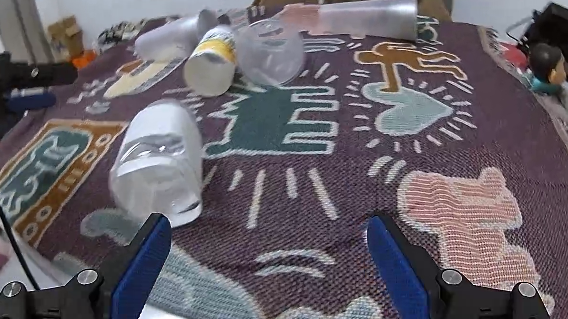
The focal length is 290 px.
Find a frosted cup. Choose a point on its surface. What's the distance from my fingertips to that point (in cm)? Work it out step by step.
Where the fingertips would meet: pixel (270, 219), depth ≈ 12.9 cm
Frosted cup: pixel (270, 48), depth ≈ 35.0 cm
Ahead = object depth − fingertip depth = 35.0 − 12.9 = 22.1 cm
Right of the fingertips ≈ 0.1 cm
Down from the fingertips ≈ -14.7 cm
Distance = √(ahead² + right² + down²) = √(22.1² + 0.1² + (-14.7)²) = 26.5 cm
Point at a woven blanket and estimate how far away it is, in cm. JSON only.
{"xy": [426, 132], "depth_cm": 26.9}
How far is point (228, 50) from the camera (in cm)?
36.3
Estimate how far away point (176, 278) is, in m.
0.176
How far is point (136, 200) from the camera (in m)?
0.194
